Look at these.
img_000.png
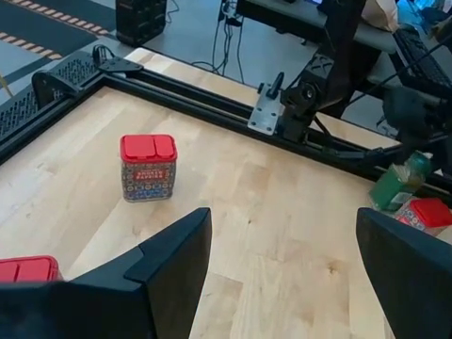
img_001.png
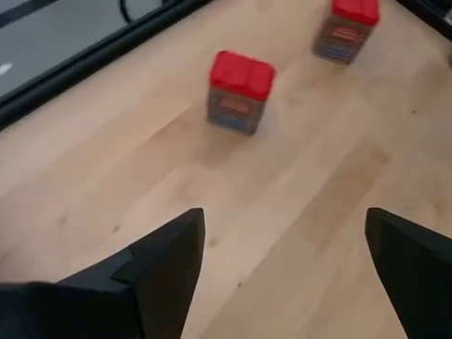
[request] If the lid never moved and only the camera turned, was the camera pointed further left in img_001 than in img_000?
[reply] Yes
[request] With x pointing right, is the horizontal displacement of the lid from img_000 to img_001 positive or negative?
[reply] Positive
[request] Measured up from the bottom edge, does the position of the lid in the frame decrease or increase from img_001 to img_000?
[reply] Decrease
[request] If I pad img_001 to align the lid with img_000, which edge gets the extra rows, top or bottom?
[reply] Top
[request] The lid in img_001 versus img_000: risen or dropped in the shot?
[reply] Risen
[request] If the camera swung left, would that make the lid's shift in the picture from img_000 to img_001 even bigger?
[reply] Yes
